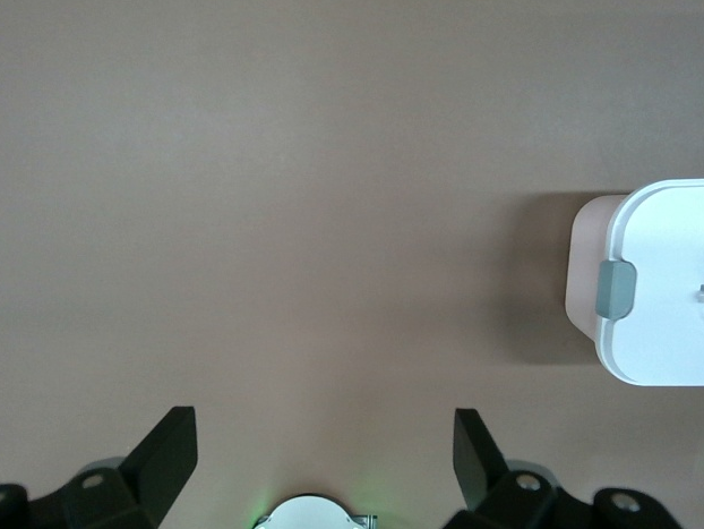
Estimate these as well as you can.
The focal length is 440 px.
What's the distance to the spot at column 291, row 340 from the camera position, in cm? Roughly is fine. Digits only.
64
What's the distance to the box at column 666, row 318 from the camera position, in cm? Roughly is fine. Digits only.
49
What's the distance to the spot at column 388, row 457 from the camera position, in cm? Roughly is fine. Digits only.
68
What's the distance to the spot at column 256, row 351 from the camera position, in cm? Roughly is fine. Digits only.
65
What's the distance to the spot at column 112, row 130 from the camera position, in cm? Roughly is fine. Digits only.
59
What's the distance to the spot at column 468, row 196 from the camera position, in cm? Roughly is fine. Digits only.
61
